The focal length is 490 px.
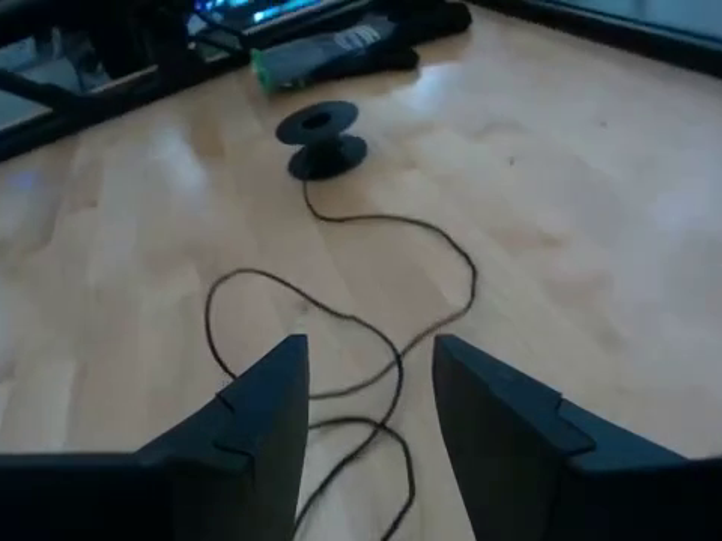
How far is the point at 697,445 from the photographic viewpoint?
0.178 meters

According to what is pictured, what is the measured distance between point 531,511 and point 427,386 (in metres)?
0.154

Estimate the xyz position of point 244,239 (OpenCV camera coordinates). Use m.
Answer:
(-0.083, -0.022, 0.343)

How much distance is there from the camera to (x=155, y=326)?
0.294 meters

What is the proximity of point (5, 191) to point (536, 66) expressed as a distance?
56.5 centimetres

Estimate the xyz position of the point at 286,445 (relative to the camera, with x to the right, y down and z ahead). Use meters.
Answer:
(-0.012, 0.027, 0.076)

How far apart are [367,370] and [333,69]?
39.1 cm

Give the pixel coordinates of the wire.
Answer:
(448, 238)

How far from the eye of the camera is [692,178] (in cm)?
28.5

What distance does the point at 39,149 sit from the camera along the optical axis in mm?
593

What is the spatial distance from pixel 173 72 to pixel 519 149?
1.585 ft

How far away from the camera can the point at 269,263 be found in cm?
31.5

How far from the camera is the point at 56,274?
36.5cm

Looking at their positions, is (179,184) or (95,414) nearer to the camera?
(95,414)

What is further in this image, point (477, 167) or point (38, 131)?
point (38, 131)

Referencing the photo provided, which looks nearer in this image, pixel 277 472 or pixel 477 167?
pixel 277 472

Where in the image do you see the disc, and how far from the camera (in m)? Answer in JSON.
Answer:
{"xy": [321, 136], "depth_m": 0.365}

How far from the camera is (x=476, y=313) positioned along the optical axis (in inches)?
9.69

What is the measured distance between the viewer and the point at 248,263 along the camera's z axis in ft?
1.050
